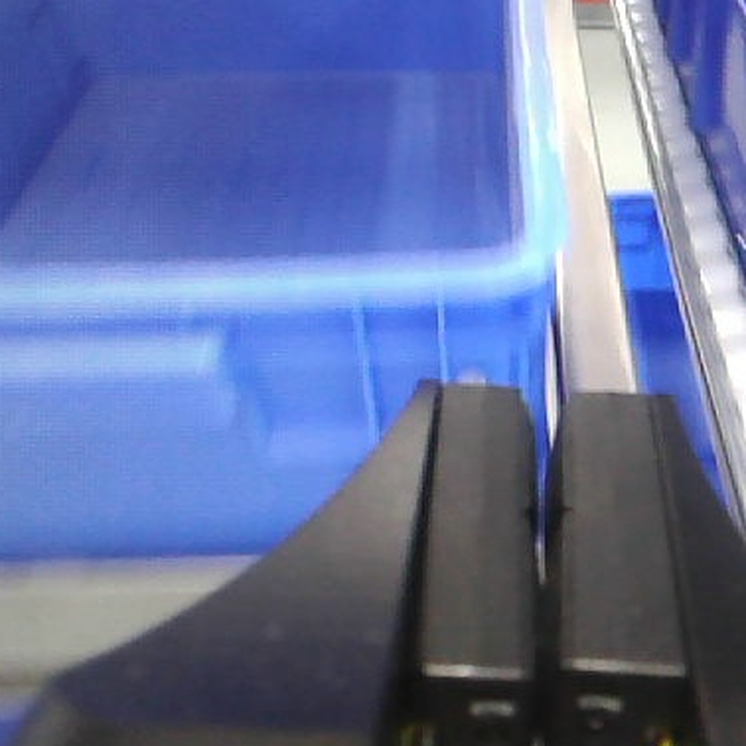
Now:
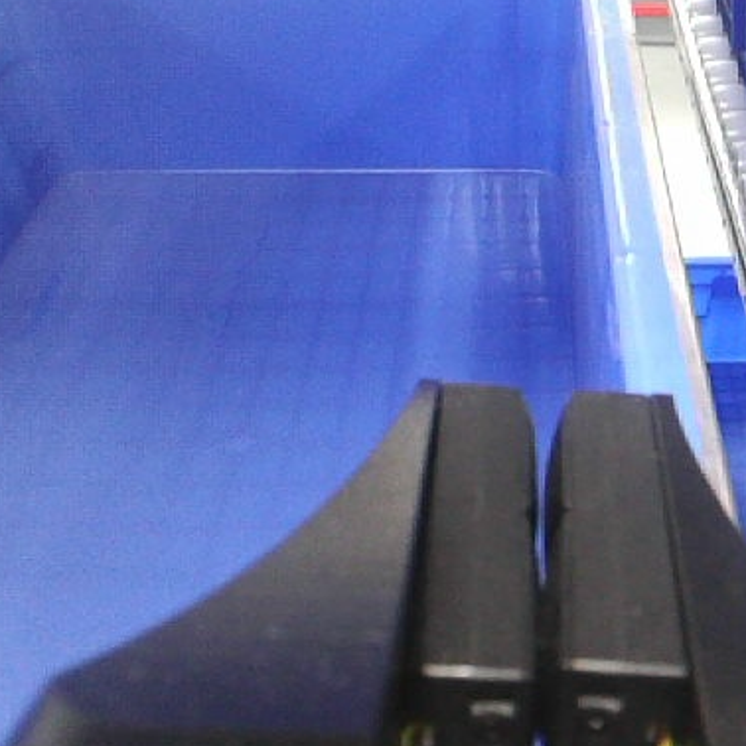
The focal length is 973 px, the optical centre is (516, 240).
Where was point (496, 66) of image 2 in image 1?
out of view
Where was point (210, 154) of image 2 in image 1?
[217, 61]
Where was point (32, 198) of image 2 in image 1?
[76, 93]
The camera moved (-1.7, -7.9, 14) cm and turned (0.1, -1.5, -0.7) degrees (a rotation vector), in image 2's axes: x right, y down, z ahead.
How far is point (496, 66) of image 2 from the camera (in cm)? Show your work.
In image 1: out of view, so can't triangulate
Estimated depth ≈ 52.4 cm
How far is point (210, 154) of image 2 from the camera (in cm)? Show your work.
In image 1: (217, 61)
Lens distortion: small
Corrected for the turn = (217, 61) rotated by (-0.1, 1.5, 0.7) degrees = (247, 61)
Disparity in y = 61 − 154 = -93 px
Pixels from centre = 61 − 240 = -179 px
Depth = (focal length × move down − pixels from centre × move ahead) / disparity = (973 × (-7.9) − (-179) × 14) / (-93) = (-7686.7 − (-2506)) / (-93) = -5180.7 / (-93) = 55.7 cm
